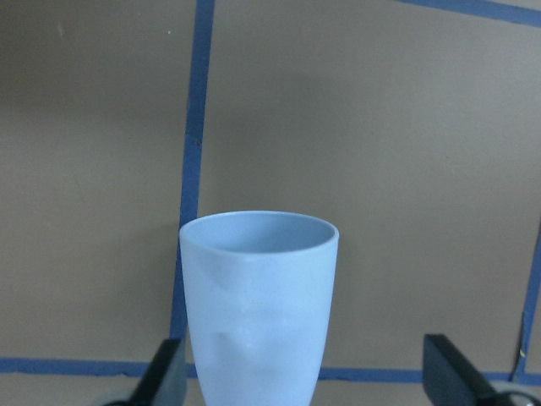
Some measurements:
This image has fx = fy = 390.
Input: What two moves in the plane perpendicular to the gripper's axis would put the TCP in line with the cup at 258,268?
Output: Left: 2 cm, then up: 3 cm
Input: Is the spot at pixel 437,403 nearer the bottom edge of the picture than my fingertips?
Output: Yes
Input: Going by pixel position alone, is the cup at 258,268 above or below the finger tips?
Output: Above
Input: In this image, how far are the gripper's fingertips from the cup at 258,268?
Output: About 4 cm
